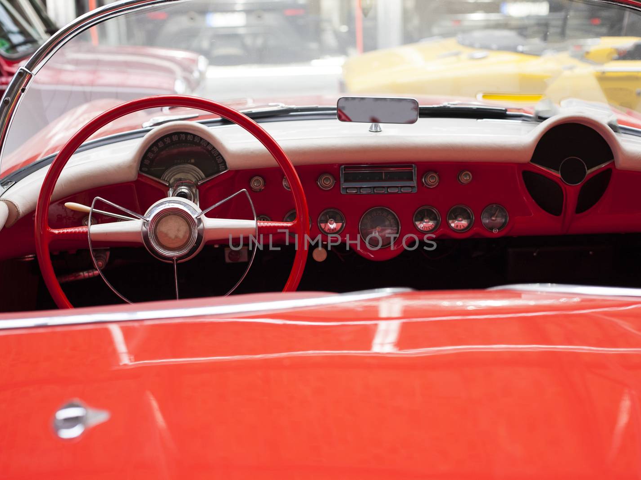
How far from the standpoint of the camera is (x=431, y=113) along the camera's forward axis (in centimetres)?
219

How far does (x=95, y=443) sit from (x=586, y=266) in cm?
206

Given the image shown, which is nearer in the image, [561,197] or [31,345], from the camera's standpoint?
[31,345]

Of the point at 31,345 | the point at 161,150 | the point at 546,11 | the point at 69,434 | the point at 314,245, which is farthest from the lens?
the point at 546,11

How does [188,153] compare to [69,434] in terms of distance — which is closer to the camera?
[69,434]

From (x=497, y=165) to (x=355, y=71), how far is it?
2.45 m

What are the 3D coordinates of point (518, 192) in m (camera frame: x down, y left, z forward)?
(-0.16, -0.66, 2.04)

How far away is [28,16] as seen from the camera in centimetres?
464

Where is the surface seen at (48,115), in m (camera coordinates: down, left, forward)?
(-0.47, 1.03, 2.37)

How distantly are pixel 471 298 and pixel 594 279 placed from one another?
149 centimetres

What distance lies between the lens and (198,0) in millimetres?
2029

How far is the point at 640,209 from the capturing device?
205cm

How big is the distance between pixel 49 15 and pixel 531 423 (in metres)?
5.10

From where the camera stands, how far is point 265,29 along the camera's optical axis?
5.34 metres

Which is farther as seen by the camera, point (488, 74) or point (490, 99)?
point (488, 74)

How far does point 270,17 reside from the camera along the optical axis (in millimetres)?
5465

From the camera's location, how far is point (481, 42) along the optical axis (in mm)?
4687

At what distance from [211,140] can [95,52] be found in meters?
1.99

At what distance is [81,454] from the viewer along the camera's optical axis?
2.58 ft

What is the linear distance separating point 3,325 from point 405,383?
666mm

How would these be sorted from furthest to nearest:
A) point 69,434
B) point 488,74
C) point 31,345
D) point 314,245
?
1. point 488,74
2. point 314,245
3. point 31,345
4. point 69,434

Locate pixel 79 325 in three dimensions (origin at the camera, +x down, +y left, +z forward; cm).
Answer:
(14, 40, 103)

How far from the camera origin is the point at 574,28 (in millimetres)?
2551
